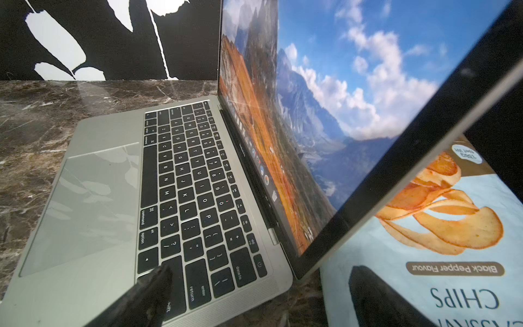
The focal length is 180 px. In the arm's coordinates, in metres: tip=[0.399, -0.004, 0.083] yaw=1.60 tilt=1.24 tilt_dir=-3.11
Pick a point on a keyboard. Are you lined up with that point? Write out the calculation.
Keyboard: at (195, 233)
Spot straight below the gripper: (260, 301)
Error right in the picture ≈ -0.062 m
Error up in the picture ≈ 0.049 m
Picture right, in the arm's axes = (cos(yaw), sin(yaw)) = (cos(1.60), sin(1.60)) = (-0.029, 1.000)
Picture up, in the arm's axes = (-sin(yaw), cos(yaw)) = (-1.000, -0.029)
Move = error right · picture right + error up · picture up = -0.062 · (-0.029, 1.000) + 0.049 · (-1.000, -0.029) = (-0.047, -0.063) m
Target = tip + move = (0.399, -0.004) + (-0.047, -0.063) = (0.352, -0.067) m
Distance to move = √((-0.047)² + (-0.063)²) = 0.079 m
Lined up (within 0.02 m)? 0.079 ≥ 0.02, so no
